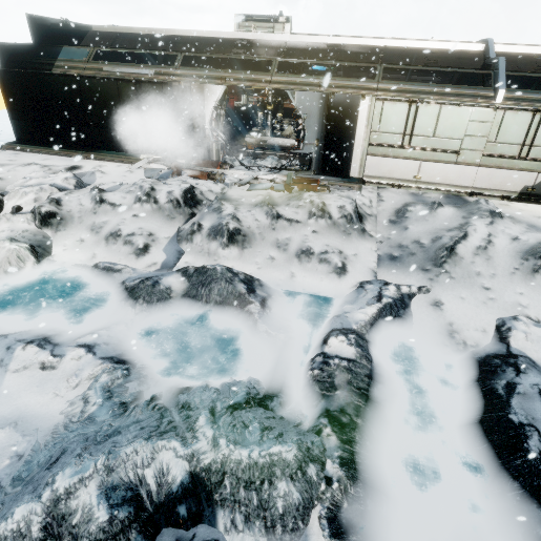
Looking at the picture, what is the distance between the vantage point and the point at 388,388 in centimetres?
554

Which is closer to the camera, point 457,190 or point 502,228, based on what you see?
point 502,228

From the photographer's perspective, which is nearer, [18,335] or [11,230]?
[18,335]

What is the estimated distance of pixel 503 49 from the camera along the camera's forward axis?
1109 centimetres

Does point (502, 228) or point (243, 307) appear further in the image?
point (502, 228)

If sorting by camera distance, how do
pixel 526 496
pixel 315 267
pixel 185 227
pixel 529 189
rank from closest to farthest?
pixel 526 496
pixel 315 267
pixel 185 227
pixel 529 189

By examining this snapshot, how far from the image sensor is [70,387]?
17.4 feet

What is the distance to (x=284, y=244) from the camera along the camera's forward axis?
28.1 feet

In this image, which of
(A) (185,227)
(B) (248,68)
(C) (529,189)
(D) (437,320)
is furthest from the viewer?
(B) (248,68)

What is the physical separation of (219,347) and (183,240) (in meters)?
3.49

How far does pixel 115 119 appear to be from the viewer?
12790 mm

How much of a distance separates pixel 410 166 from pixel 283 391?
9.04 meters

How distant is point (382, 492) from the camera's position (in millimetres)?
4271

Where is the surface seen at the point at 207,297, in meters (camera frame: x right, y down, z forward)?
(-1.30, 0.55, 7.12)

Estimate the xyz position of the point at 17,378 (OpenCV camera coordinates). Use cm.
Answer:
(-385, 163, 547)

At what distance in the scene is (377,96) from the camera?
1024cm

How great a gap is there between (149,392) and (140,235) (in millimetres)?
4538

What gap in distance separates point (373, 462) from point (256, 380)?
1.99m

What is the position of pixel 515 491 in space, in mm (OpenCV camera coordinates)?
(3011, 2697, 4167)

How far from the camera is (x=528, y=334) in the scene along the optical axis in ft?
20.8

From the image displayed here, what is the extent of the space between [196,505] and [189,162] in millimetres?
10827

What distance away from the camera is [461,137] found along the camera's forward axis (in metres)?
10.2

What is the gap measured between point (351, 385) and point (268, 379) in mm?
1332
